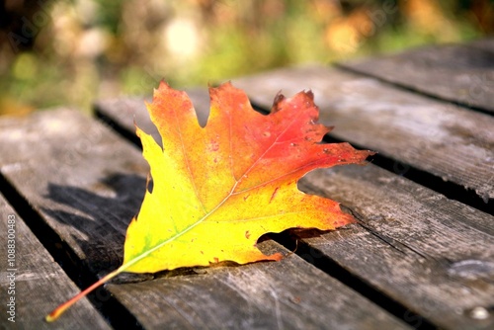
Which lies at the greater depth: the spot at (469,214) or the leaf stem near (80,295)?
the spot at (469,214)
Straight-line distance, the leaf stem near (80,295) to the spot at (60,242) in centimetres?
8.3 cm
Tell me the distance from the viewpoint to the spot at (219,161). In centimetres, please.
51.4 cm
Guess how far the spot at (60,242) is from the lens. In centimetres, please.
53.6 cm
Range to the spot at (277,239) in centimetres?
51.9 cm
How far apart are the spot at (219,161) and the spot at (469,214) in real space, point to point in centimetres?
13.3 cm
